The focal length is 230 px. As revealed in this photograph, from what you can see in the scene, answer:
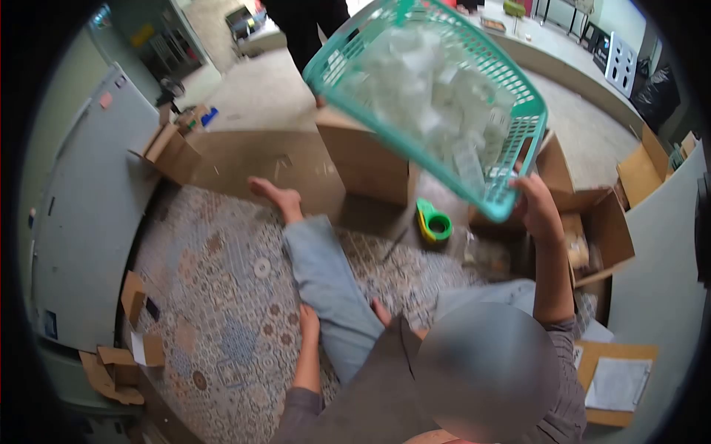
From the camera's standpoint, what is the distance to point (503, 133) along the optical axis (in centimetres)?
29.7

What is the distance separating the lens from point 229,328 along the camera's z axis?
2.245 feet

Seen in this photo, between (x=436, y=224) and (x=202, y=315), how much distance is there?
0.987 metres

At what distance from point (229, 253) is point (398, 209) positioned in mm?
684

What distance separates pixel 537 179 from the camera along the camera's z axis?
0.829ft

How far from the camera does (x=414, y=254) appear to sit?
0.699 metres

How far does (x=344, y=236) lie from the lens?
0.749m

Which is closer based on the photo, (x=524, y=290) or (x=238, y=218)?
(x=524, y=290)

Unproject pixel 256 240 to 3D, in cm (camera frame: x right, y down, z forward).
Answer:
(-42.3, 3.4, 79.8)

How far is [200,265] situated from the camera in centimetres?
81.1

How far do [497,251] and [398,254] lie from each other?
12.61 inches

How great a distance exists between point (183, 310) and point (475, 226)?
49.19 inches

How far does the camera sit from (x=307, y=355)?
1.437 feet

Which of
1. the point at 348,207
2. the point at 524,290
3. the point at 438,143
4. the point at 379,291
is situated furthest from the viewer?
the point at 348,207

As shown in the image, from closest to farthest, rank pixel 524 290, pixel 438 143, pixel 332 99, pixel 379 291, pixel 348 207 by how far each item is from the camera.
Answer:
pixel 332 99, pixel 438 143, pixel 524 290, pixel 379 291, pixel 348 207

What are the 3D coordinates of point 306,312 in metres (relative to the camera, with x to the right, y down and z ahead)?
(-0.154, 0.205, 0.536)

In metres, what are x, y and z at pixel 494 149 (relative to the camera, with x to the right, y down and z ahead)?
(0.216, -0.138, 0.325)

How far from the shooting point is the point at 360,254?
0.717 m

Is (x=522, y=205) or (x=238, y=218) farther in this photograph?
(x=238, y=218)

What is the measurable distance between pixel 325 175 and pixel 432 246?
480mm

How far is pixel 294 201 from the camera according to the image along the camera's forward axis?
0.766 meters

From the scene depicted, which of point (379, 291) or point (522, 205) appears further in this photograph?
point (379, 291)

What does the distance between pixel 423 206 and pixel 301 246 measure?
0.387 meters
